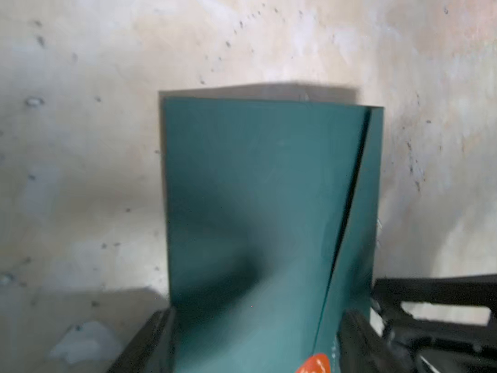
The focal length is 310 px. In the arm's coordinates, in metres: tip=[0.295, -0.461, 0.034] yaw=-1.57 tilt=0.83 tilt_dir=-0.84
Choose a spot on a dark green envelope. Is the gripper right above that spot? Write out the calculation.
Dark green envelope: pixel (274, 168)
Going straight down, the gripper lands at: (245, 314)
Gap right in the image: about 0.012 m
Gap up in the image: about 0.045 m
Image right, in the arm's axes = (cos(yaw), sin(yaw)) = (cos(-1.57), sin(-1.57)) = (0.001, -1.000)
Image up, in the arm's axes = (-sin(yaw), cos(yaw)) = (1.000, 0.001)
Move = gap right * image right + gap up * image up = 0.012 * (0.001, -1.000) + 0.045 * (1.000, 0.001) = (0.045, -0.012) m
Goal = tip + move = (0.295, -0.461) + (0.045, -0.012) = (0.340, -0.473) m
Distance to move = sqrt(0.045^2 + (-0.012)^2) = 0.047 m
Lined up (within 0.02 m)? 0.047 >= 0.02, so no
